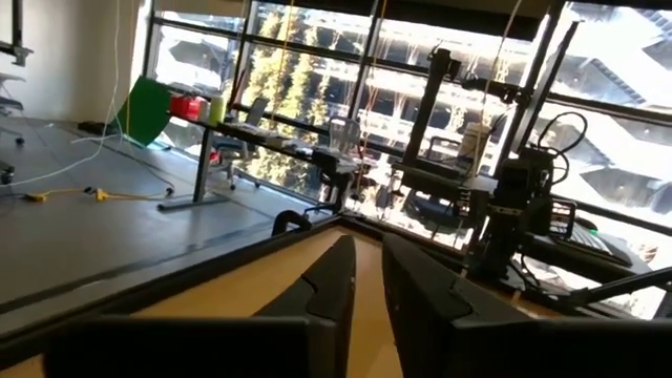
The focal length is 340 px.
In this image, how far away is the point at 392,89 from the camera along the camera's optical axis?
3.14 meters

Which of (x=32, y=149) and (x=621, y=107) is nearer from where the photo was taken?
(x=621, y=107)

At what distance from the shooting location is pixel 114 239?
209.4cm

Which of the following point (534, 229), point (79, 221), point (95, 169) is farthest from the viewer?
point (95, 169)

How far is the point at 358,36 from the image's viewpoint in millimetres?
3160

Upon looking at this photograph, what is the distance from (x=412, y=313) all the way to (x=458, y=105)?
291.3cm

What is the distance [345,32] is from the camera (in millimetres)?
3198

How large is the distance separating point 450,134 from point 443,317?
2904 millimetres

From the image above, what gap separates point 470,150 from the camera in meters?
1.30

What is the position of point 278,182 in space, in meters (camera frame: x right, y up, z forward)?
(-0.690, 0.120, 3.894)

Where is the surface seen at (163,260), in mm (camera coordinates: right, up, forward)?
(-1047, -406, 2011)

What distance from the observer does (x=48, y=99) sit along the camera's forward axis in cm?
379.8

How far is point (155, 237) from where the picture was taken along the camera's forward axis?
88.83 inches

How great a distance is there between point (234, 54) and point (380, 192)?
7.370ft

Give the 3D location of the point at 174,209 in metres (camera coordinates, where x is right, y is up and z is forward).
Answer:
(-1.357, -0.139, 2.795)

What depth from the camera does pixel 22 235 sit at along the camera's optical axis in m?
1.89

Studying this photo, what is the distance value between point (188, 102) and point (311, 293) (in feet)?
8.98

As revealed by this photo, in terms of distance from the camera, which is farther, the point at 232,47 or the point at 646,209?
the point at 232,47

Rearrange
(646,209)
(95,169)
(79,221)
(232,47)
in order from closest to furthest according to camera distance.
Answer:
(79,221) → (646,209) → (95,169) → (232,47)

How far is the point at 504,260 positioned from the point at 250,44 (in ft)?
12.00

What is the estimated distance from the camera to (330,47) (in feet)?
10.80

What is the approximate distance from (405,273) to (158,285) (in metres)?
0.39

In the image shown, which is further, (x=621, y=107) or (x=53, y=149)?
(x=53, y=149)
